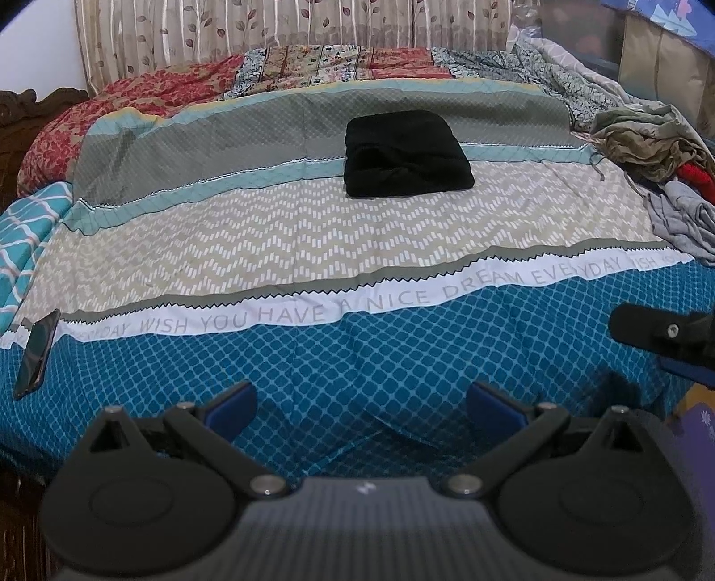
What distance separates the point at (349, 218) from the camera? Round it.

43 cm

i need the depth for the point at (599, 407)
Round it.

25 cm

Guess how far the point at (240, 479) is from the lens. Round it.

6 cm

Checking: how far is the point at (240, 479) from the point at (237, 344)? Round it.

25 cm

Find the distance between the point at (237, 344) and the camera. Round it.

29 cm

